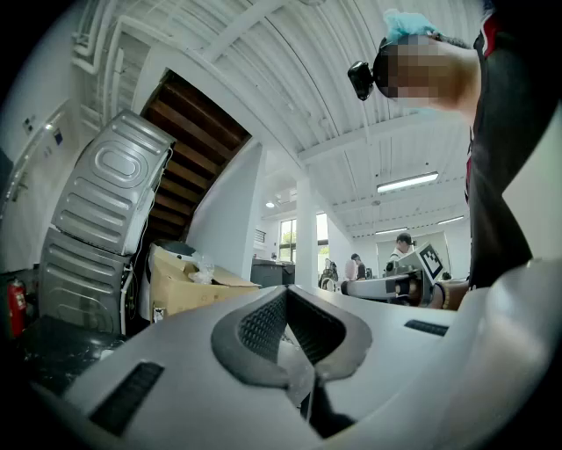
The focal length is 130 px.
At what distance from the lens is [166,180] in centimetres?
146.6

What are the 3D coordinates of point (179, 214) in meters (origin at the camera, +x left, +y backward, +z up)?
(1.739, -1.928, 0.143)

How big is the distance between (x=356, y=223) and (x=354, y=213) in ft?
3.113

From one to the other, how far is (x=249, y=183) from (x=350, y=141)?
1.421 m

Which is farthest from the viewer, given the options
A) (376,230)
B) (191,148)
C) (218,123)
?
(376,230)

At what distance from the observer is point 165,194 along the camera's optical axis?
1612mm

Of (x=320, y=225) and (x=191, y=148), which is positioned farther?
(x=320, y=225)

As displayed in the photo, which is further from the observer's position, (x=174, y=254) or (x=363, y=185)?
(x=363, y=185)

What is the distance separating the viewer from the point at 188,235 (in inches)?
87.08

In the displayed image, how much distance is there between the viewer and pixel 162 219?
5.711 ft

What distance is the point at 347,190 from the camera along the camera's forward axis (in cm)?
278.9

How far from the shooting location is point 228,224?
1.380 metres

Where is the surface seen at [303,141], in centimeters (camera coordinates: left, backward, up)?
(-32.0, -178.2, 122.9)

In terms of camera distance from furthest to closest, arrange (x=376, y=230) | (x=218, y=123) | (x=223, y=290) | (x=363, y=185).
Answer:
1. (x=376, y=230)
2. (x=363, y=185)
3. (x=218, y=123)
4. (x=223, y=290)

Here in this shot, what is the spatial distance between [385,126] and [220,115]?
2.069m

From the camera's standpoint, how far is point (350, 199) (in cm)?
315.8

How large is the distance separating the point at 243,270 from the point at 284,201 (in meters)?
2.753

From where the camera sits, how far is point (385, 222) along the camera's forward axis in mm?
4123

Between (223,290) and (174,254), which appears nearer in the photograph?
(223,290)

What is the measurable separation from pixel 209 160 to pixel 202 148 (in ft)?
0.691

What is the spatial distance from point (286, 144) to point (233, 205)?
1067 millimetres

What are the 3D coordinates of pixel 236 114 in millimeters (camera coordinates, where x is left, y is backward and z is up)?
(490, -1159, 1178)

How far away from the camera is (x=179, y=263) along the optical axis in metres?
0.861
